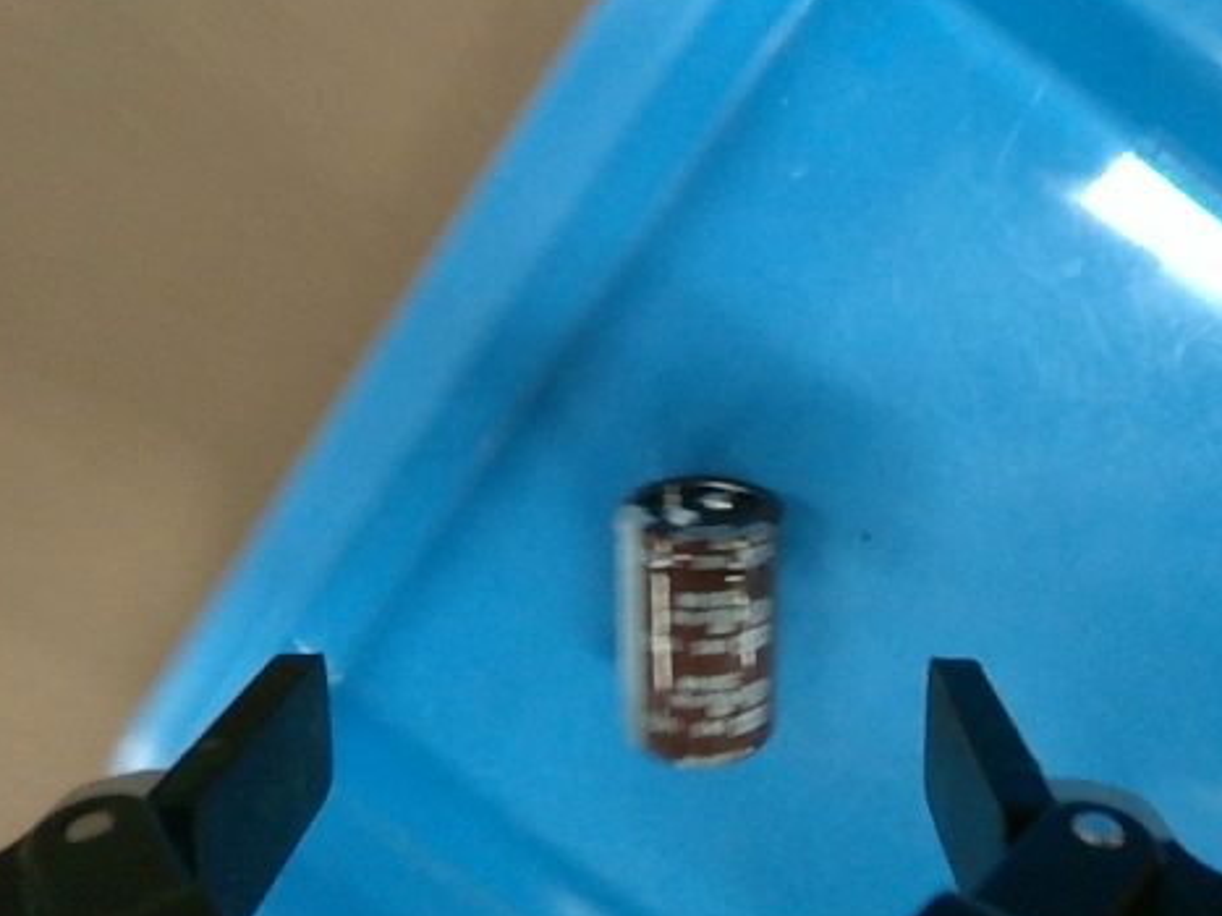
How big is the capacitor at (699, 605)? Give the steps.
Real span ~ 5.1 cm
Endpoints: (699, 477), (699, 765)
Span in pixels = 765 - 477 = 288 px
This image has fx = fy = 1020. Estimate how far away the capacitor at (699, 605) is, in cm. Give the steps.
Depth = focal length * real span / span in pixels = 1020 * 5.1 / 288 = 18.1 cm
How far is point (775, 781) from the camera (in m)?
0.21
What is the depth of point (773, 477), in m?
0.20
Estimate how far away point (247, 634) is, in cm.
18.9
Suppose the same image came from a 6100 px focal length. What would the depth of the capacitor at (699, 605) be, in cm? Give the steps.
Depth = focal length * real span / span in pixels = 6100 * 5.1 / 288 = 108.0 cm
